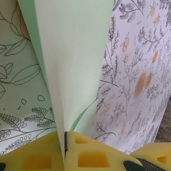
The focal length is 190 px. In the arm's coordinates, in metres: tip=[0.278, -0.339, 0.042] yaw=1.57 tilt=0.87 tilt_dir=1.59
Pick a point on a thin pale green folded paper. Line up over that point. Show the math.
Thin pale green folded paper: at (73, 28)
Where the gripper would land: (28, 119)
Offset right in the image ≈ 0.036 m
Offset up in the image ≈ 0.047 m
Image right, in the arm's axes = (cos(yaw), sin(yaw)) = (cos(1.57), sin(1.57)) = (0.001, 1.000)
Image up, in the arm's axes = (-sin(yaw), cos(yaw)) = (-1.000, 0.001)
Move = offset right × image right + offset up × image up = 0.036 × (0.001, 1.000) + 0.047 × (-1.000, 0.001) = (-0.047, 0.036) m
Target = tip + move = (0.278, -0.339) + (-0.047, 0.036) = (0.231, -0.303) m
Distance to move = √((-0.047)² + 0.036²) = 0.059 m
Lined up already (within 0.02 m)? 0.059 ≥ 0.02, so no
